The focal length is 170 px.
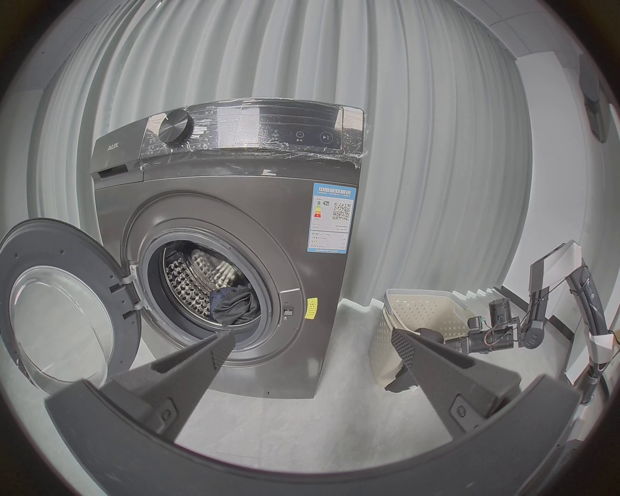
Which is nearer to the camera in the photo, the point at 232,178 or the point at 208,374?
the point at 208,374

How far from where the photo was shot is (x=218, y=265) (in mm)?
613

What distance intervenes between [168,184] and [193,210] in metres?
0.064

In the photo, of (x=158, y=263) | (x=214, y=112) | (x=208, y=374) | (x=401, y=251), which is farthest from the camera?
(x=401, y=251)

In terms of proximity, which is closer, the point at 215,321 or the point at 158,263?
the point at 158,263

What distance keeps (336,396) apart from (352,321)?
0.468m

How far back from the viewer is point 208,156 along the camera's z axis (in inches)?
8.33

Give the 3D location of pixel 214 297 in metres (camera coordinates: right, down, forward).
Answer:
(-0.326, 0.172, 0.517)

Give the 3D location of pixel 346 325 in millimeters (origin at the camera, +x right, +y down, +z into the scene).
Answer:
(208, 450, 898)

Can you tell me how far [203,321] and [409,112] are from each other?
49.61 inches

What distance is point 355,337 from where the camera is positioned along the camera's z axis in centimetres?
81.3

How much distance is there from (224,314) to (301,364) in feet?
0.828

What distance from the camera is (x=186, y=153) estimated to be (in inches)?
7.99

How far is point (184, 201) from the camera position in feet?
0.805

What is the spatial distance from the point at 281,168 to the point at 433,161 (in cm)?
97.5

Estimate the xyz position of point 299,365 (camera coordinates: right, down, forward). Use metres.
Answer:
(-0.028, 0.316, 0.393)

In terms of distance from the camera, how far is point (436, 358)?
0.050 metres

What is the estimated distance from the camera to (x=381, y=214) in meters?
0.851

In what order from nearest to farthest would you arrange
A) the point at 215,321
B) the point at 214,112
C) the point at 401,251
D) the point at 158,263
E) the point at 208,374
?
1. the point at 208,374
2. the point at 214,112
3. the point at 158,263
4. the point at 215,321
5. the point at 401,251

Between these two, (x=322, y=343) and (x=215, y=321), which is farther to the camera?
(x=215, y=321)

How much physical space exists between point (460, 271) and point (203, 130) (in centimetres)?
162.3

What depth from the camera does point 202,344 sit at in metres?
0.070

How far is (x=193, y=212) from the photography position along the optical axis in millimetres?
254
